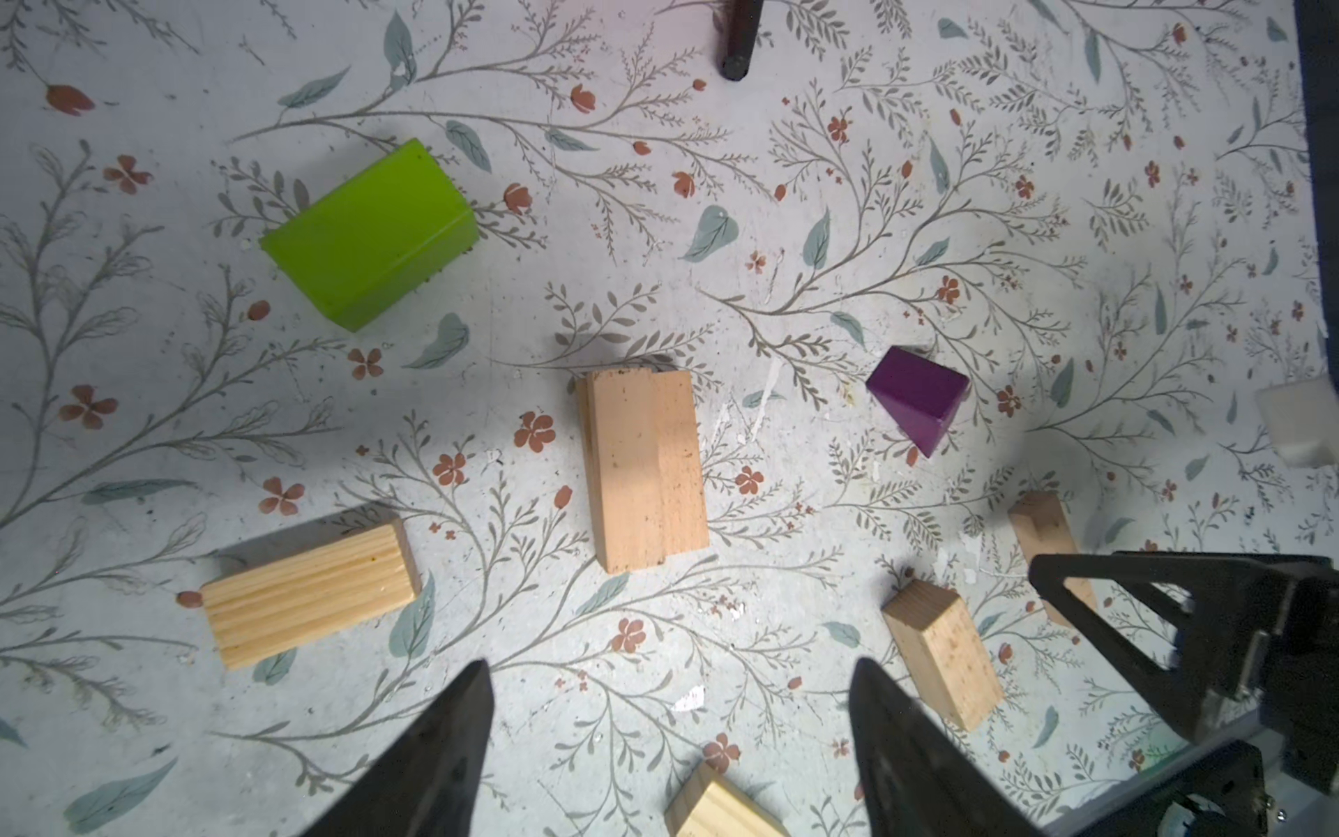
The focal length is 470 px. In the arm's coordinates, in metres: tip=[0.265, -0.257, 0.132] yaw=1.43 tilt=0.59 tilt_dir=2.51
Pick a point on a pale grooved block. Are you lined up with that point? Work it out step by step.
Pale grooved block: at (295, 600)
Where the gripper would land: (583, 556)
Gap right in the image ≈ -0.102 m
Gap up in the image ≈ -0.004 m
Image right, in the arm's axes = (cos(yaw), sin(yaw)) = (cos(1.43), sin(1.43)) = (0.140, 0.990)
Image up, in the arm's axes = (-sin(yaw), cos(yaw)) = (-0.990, 0.140)
Move = gap right * image right + gap up * image up = -0.102 * (0.140, 0.990) + (-0.004) * (-0.990, 0.140) = (-0.010, -0.102) m
Target = tip + move = (0.265, -0.257) + (-0.010, -0.102) = (0.255, -0.359) m
Distance to move = sqrt((-0.010)^2 + (-0.102)^2) = 0.102 m
Lined up (within 0.02 m)? 0.102 >= 0.02, so no
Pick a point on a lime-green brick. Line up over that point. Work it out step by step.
Lime-green brick: at (392, 224)
Where the gripper would land: (583, 556)
Gap right in the image ≈ -0.070 m
Gap up in the image ≈ 0.117 m
Image right, in the arm's axes = (cos(yaw), sin(yaw)) = (cos(1.43), sin(1.43)) = (0.140, 0.990)
Image up, in the arm's axes = (-sin(yaw), cos(yaw)) = (-0.990, 0.140)
Move = gap right * image right + gap up * image up = -0.070 * (0.140, 0.990) + 0.117 * (-0.990, 0.140) = (-0.126, -0.053) m
Target = tip + move = (0.265, -0.257) + (-0.126, -0.053) = (0.139, -0.310) m
Distance to move = sqrt((-0.126)^2 + (-0.053)^2) = 0.137 m
Lined up to begin with (within 0.02 m)? 0.137 >= 0.02, so no
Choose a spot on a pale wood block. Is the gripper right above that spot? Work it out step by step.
Pale wood block: at (927, 617)
Where the gripper would land: (583, 556)
Gap right in the image ≈ 0.168 m
Gap up in the image ≈ -0.037 m
Image right, in the arm's axes = (cos(yaw), sin(yaw)) = (cos(1.43), sin(1.43)) = (0.140, 0.990)
Image up, in the arm's axes = (-sin(yaw), cos(yaw)) = (-0.990, 0.140)
Move = gap right * image right + gap up * image up = 0.168 * (0.140, 0.990) + (-0.037) * (-0.990, 0.140) = (0.060, 0.161) m
Target = tip + move = (0.265, -0.257) + (0.060, 0.161) = (0.325, -0.096) m
Distance to move = sqrt(0.060^2 + 0.161^2) = 0.172 m
Lined up (within 0.02 m)? 0.172 >= 0.02, so no
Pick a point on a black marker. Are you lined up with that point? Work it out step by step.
Black marker: at (736, 36)
Where the gripper would land: (583, 556)
Gap right in the image ≈ 0.068 m
Gap up in the image ≈ 0.224 m
Image right, in the arm's axes = (cos(yaw), sin(yaw)) = (cos(1.43), sin(1.43)) = (0.140, 0.990)
Image up, in the arm's axes = (-sin(yaw), cos(yaw)) = (-0.990, 0.140)
Move = gap right * image right + gap up * image up = 0.068 * (0.140, 0.990) + 0.224 * (-0.990, 0.140) = (-0.212, 0.099) m
Target = tip + move = (0.265, -0.257) + (-0.212, 0.099) = (0.053, -0.158) m
Distance to move = sqrt((-0.212)^2 + 0.099^2) = 0.234 m
Lined up (within 0.02 m)? 0.234 >= 0.02, so no
